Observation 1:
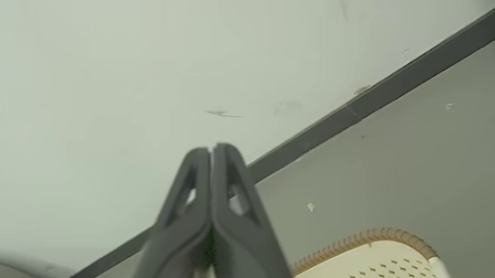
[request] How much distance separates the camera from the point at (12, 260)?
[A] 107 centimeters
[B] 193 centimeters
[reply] [A] 107 centimeters
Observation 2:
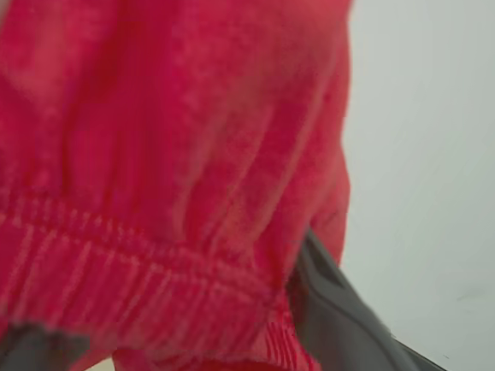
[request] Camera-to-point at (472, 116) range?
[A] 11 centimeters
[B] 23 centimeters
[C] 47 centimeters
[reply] [C] 47 centimeters
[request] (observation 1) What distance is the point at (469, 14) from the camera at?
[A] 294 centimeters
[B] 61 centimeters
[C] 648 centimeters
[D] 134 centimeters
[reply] [B] 61 centimeters
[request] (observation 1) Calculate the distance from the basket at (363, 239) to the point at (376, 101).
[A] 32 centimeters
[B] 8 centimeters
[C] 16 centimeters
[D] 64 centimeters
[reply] [A] 32 centimeters
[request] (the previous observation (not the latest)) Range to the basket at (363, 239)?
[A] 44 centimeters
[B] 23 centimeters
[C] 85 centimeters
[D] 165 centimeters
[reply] [A] 44 centimeters
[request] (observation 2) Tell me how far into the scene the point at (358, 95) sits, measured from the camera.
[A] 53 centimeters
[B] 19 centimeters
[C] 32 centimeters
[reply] [A] 53 centimeters
